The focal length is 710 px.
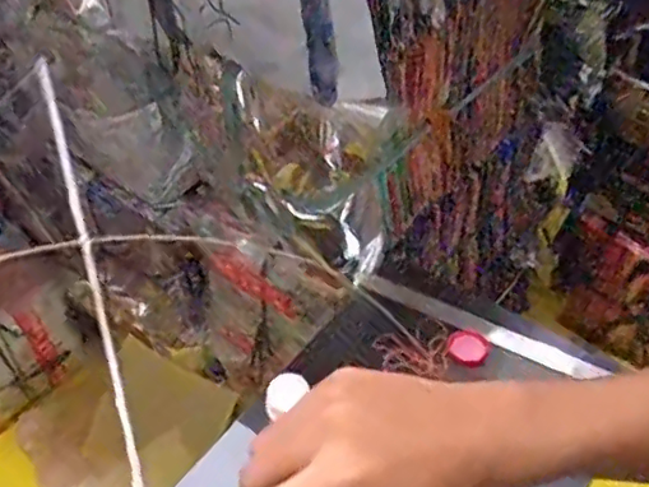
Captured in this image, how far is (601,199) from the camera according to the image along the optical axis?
1.501 metres

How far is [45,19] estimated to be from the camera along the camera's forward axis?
112.5 cm

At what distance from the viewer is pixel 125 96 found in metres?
1.168

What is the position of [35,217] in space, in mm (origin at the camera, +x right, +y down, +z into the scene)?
(-635, -57, 1568)

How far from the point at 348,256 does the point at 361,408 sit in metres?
0.768

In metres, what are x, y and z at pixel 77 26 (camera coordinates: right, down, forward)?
(-0.377, -0.332, 1.089)

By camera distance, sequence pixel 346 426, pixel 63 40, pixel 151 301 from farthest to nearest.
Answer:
pixel 151 301, pixel 63 40, pixel 346 426

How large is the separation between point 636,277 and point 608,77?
0.427 meters

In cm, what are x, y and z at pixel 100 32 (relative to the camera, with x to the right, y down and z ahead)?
(-32.9, -31.0, 104.6)

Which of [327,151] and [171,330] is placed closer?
[327,151]

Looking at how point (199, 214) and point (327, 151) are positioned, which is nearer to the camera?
point (327, 151)

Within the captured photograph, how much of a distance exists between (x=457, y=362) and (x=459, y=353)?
0.50 inches

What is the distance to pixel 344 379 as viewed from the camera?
1.124ft

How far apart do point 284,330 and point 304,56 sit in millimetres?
573

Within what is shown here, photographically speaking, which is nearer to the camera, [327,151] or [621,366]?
[327,151]

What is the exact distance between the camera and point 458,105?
3.963 ft

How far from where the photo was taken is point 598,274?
1.643m

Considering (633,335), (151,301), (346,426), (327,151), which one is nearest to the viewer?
(346,426)

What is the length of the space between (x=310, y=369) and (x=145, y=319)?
563 mm

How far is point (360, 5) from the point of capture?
78.5 centimetres

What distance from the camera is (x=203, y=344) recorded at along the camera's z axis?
1509mm

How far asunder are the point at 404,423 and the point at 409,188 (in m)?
0.821

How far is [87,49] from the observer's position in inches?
44.25
